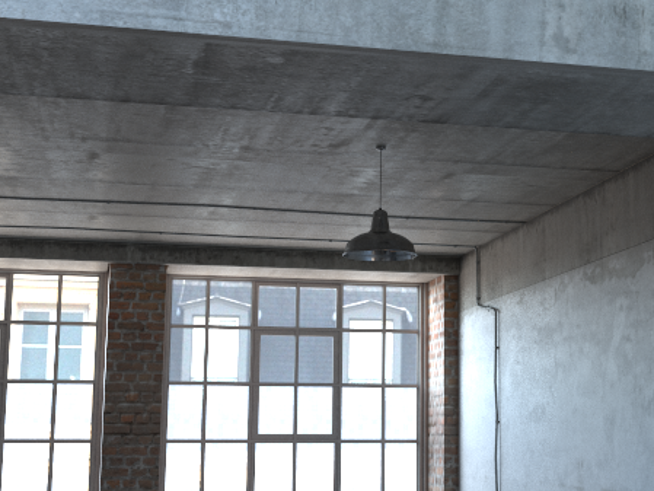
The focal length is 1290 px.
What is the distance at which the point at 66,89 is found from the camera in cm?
584

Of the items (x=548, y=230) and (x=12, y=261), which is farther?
(x=12, y=261)

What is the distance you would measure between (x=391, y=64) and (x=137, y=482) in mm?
8387

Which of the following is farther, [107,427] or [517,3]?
[107,427]

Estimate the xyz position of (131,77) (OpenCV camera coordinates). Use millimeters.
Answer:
(-832, -720, 5636)

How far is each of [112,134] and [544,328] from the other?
14.0 ft

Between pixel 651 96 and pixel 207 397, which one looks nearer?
pixel 651 96

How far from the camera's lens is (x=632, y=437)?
29.7 ft

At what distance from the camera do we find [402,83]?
5618 millimetres

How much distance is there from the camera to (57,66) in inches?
216

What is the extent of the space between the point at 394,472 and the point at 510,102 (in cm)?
880

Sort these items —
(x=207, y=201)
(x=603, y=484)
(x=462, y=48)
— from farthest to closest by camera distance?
(x=207, y=201), (x=603, y=484), (x=462, y=48)

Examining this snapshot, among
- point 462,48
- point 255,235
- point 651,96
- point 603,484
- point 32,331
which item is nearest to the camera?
point 462,48

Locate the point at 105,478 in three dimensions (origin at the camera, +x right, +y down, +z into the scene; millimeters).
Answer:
(-2127, 2254, 12826)

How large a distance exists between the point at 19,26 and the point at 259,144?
3.92 meters

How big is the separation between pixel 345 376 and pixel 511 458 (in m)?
2.91

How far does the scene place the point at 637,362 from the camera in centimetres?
901

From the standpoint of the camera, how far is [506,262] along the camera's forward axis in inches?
477

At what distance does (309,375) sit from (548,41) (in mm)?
9190

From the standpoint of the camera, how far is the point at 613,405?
30.9ft

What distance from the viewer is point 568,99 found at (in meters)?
5.80

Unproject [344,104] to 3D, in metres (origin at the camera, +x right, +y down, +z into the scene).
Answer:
(0.08, -0.65, 5.97)

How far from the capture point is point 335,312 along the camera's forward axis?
561 inches
